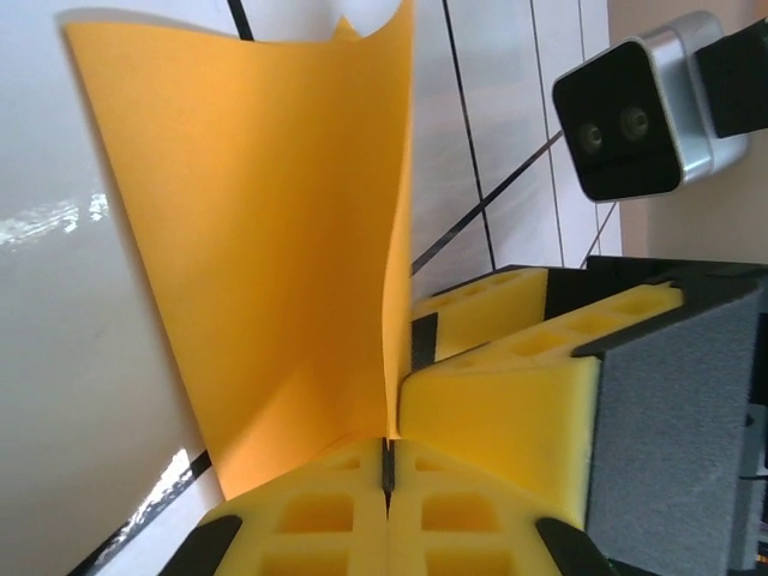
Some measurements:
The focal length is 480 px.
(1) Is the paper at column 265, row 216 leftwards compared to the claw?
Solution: Yes
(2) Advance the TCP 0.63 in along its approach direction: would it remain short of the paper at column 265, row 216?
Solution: Yes
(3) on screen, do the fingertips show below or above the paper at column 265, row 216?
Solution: Below
